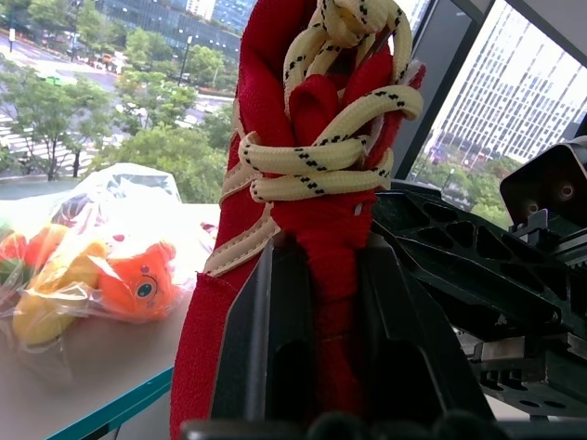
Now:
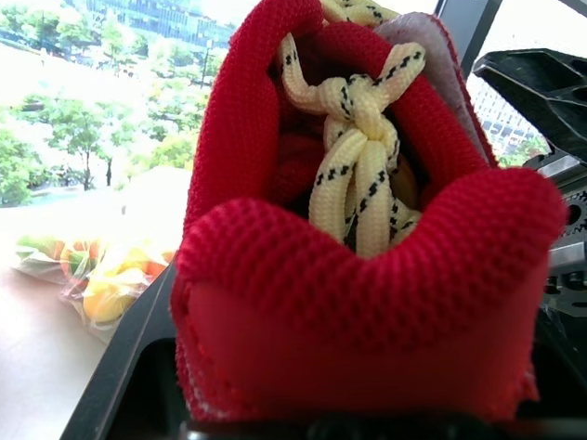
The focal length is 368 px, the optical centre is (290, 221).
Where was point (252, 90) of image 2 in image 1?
moved
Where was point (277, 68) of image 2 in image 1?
moved
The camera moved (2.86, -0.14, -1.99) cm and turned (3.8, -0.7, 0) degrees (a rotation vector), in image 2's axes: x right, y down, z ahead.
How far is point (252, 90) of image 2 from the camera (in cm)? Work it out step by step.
In image 1: it moved, so can't triangulate
Depth by eye ≈ 6.2 cm
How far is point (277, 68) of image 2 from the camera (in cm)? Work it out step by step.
In image 1: it moved, so can't triangulate
Depth by eye ≈ 6.7 cm
